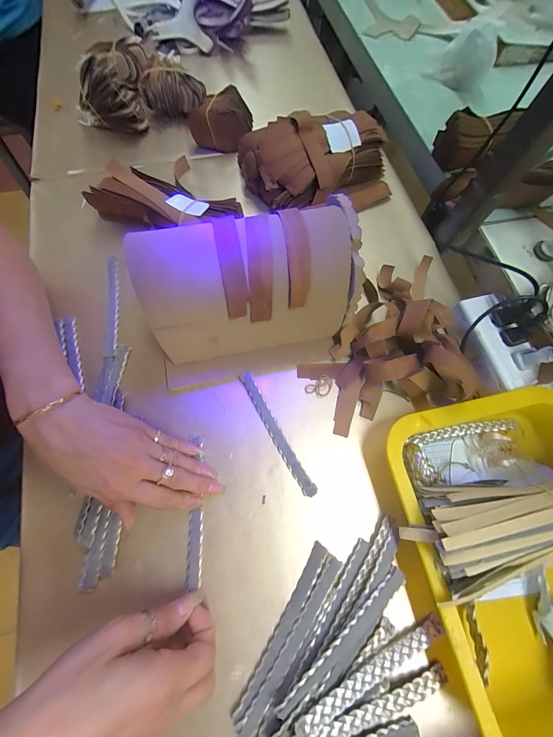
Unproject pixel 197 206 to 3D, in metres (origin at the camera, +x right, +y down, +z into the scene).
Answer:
(-0.097, -0.199, 0.336)

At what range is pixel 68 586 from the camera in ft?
0.786

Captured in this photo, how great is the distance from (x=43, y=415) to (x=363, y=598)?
303 mm

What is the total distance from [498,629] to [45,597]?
395 millimetres

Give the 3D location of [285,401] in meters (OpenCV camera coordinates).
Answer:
(0.010, 0.036, 0.301)

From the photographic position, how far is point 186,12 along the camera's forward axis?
1.596 ft

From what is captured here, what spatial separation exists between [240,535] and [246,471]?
0.184 ft

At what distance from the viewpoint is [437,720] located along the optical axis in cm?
21.9

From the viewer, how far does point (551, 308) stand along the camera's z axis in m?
0.298

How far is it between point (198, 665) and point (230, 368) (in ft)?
0.764

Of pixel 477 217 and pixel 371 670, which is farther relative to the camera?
pixel 477 217

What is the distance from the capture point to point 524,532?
206 millimetres

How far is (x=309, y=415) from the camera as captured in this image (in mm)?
298

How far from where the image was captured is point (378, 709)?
212mm

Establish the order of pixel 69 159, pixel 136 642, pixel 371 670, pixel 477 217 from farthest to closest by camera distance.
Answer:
pixel 69 159 → pixel 477 217 → pixel 371 670 → pixel 136 642

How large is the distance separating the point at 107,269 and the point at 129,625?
1.160 ft

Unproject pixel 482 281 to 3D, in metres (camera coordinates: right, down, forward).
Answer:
(0.273, -0.116, 0.362)

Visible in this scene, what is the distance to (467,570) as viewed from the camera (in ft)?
0.668

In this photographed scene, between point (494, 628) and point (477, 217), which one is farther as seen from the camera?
point (477, 217)

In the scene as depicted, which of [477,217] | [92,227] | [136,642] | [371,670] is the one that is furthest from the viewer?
[92,227]

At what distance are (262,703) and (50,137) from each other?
2.464 ft

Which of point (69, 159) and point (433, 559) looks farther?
point (69, 159)

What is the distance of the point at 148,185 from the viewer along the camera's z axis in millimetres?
338
